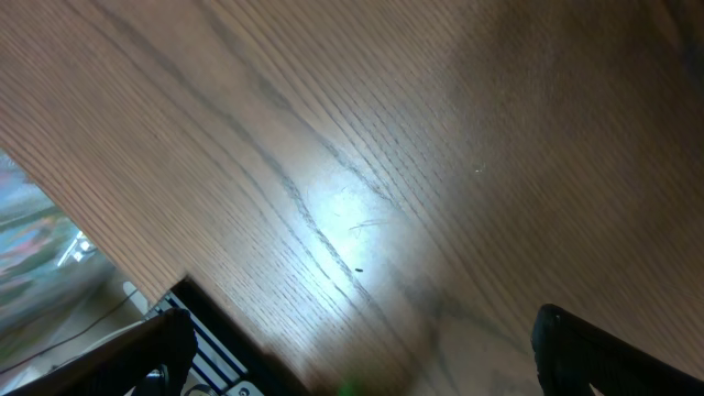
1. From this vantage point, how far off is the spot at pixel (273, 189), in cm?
29 centimetres
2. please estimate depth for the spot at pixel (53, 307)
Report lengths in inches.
56 inches
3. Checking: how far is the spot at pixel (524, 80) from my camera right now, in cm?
22 centimetres
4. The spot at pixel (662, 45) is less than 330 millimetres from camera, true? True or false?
true
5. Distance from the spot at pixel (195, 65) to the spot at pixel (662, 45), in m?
0.30 metres
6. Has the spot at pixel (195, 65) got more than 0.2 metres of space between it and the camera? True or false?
true
